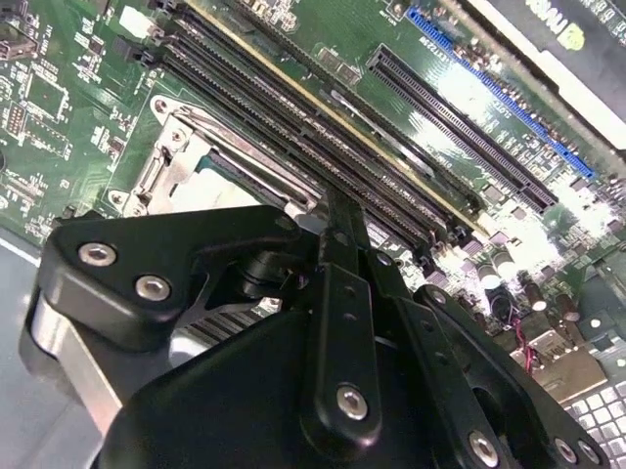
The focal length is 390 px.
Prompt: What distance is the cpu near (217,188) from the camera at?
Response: 17.3 centimeters.

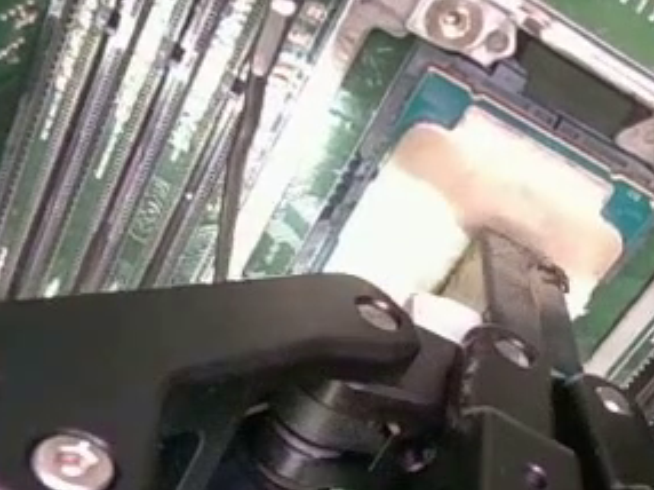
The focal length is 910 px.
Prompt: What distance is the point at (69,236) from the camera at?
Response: 16.9 centimeters.

